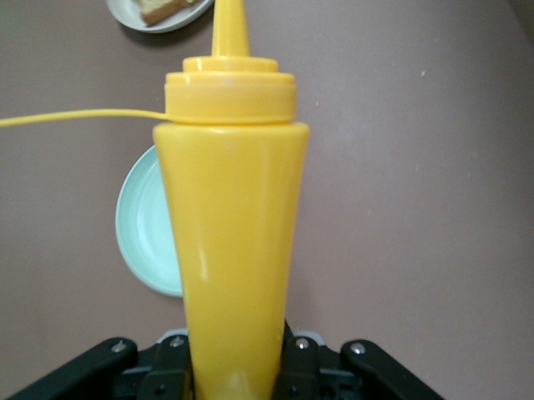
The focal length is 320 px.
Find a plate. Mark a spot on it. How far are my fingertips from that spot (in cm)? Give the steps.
Where the fingertips would meet: at (247, 318), depth ≈ 16.4 cm
Plate: at (143, 228), depth ≈ 41.2 cm
Forward = object depth - fingertip depth = 41.2 - 16.4 = 24.8 cm
Right of the fingertips ≈ -14.9 cm
Down from the fingertips ≈ -2.5 cm
Distance = √(forward² + right² + down²) = √(24.8² + (-14.9)² + (-2.5)²) = 29.0 cm
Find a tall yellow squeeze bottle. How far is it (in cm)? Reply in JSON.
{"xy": [230, 149], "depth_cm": 6.9}
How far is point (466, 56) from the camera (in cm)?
36.7
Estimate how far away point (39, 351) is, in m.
0.423
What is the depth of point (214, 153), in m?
0.069
